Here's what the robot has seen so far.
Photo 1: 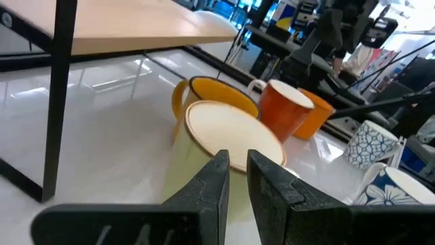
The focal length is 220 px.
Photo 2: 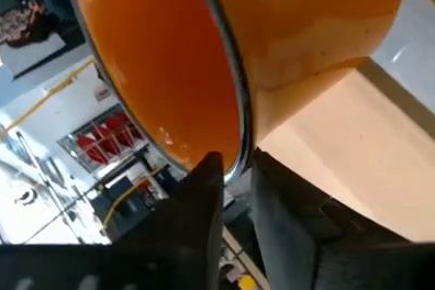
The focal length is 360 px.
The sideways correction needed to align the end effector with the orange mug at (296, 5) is 0.013 meters to the right.
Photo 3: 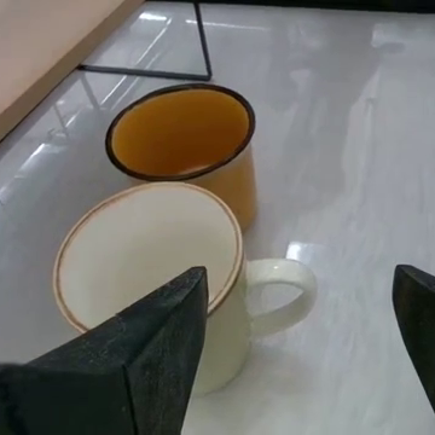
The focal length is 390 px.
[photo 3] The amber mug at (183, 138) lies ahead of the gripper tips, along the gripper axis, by 0.258 meters.
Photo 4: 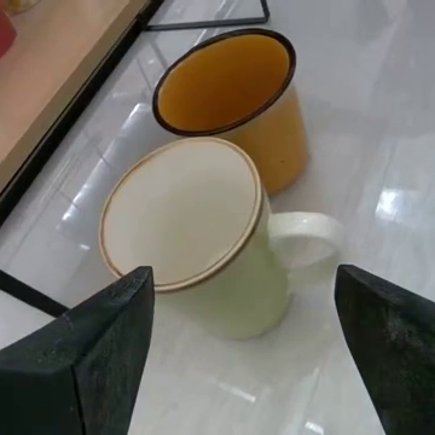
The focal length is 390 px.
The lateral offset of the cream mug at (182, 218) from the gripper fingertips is 0.025 meters to the left.
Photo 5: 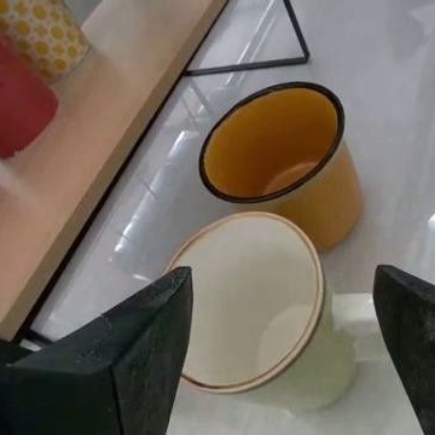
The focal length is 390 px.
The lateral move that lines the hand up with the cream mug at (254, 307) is 0.009 meters to the left.
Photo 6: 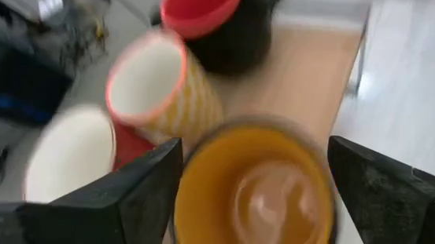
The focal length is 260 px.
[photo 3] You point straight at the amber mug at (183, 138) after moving 0.085 meters to the left and 0.006 meters up.
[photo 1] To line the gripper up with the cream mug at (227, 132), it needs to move 0.003 meters to the left.
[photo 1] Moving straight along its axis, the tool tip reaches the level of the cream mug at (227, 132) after 0.077 meters.
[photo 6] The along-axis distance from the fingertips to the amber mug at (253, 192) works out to 0.103 meters.
